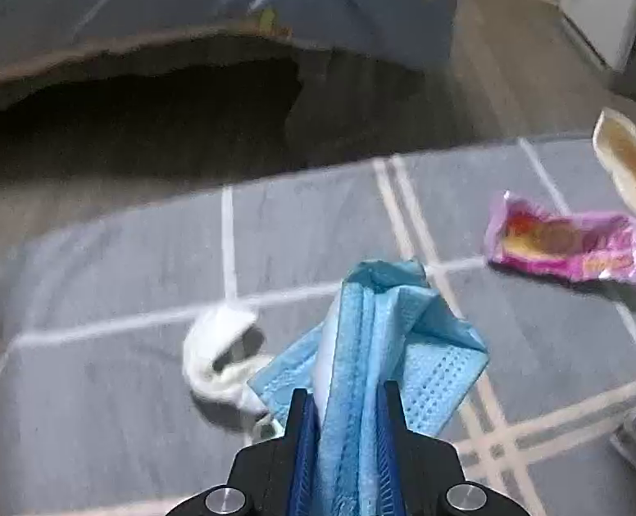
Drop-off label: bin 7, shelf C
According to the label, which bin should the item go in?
The item should go in bin 7.
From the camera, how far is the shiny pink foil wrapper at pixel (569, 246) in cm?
30.7 centimeters
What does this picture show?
A black gripper with blue inner pads holds a crumpled light blue face mask over a grey cloth with pale stripes, with a crumpled white item and a shiny pink wrapper lying nearby.
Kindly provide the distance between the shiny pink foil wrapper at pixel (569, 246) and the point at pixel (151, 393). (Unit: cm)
27.8 centimeters
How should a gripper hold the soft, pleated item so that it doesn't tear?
Gently, by its thick folded part
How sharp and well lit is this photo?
It is rather soft and grainy, with dim lighting and a dark shadowy area near the top left.
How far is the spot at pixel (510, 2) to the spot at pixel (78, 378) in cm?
146.5 centimeters
